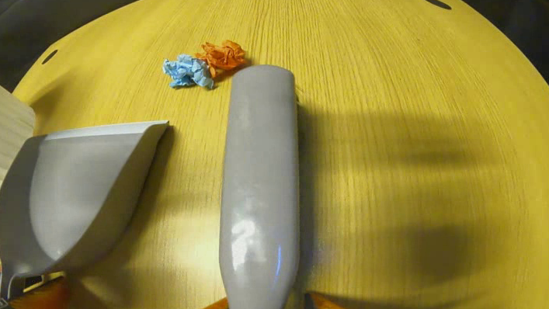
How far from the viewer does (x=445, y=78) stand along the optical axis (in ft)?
0.66

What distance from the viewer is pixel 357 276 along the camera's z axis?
0.14 meters

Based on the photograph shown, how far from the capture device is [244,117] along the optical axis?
12.8cm

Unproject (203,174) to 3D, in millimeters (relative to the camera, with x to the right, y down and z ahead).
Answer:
(-49, 14, 174)

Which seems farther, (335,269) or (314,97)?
(314,97)

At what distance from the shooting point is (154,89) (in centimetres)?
21.9

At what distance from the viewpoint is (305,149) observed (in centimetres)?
17.4

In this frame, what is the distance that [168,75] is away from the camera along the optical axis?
22.4 centimetres

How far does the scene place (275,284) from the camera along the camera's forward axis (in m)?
0.09

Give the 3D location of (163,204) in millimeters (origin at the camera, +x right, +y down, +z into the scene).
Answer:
(-79, 37, 167)

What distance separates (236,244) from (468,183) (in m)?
0.17

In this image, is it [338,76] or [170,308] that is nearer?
[170,308]

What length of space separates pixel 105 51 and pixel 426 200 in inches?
16.31

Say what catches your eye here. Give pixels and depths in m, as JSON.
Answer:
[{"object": "broom", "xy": [259, 210], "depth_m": 0.107}, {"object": "desk", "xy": [432, 148], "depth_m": 0.168}]

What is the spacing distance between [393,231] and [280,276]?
0.293 ft

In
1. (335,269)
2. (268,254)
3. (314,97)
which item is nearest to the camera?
(268,254)

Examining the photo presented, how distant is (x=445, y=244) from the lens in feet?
0.45
